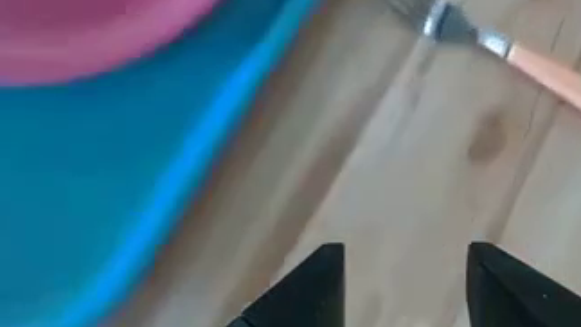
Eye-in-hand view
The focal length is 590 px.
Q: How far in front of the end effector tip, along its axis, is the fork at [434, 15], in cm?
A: 25.9 centimetres
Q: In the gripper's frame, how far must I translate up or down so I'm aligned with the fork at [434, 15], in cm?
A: 2.4 centimetres up
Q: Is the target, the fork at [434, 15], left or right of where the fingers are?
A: Right
